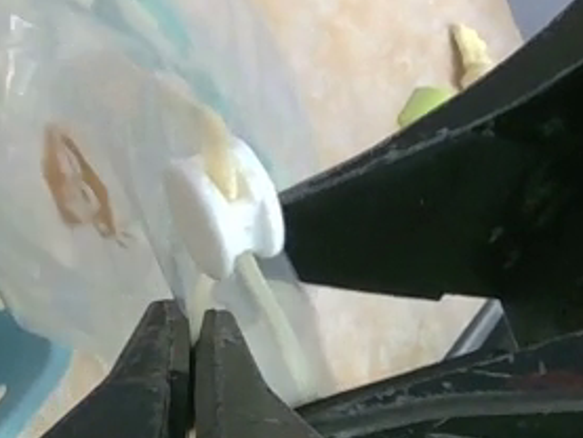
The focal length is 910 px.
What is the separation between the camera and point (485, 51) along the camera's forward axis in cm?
57.2

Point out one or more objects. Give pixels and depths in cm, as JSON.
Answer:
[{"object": "white slider", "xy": [219, 209], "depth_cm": 13.0}]

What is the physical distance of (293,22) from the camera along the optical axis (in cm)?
45.8

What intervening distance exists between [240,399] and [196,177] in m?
0.039

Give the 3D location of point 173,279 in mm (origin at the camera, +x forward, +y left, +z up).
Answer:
(141, 19, -9)

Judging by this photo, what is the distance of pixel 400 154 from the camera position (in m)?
0.199

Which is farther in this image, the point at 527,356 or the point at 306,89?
the point at 306,89

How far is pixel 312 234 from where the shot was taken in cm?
20.9

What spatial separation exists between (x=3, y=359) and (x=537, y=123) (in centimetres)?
14.3

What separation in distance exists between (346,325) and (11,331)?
0.240 m

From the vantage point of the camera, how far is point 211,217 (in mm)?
130

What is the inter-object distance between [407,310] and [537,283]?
10.61 inches

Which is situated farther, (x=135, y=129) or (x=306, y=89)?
(x=306, y=89)

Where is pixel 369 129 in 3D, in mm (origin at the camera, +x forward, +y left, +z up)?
(492, -40, 48)

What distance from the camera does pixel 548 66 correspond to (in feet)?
0.640

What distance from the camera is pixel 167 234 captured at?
0.138 meters

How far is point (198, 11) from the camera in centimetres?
39.6
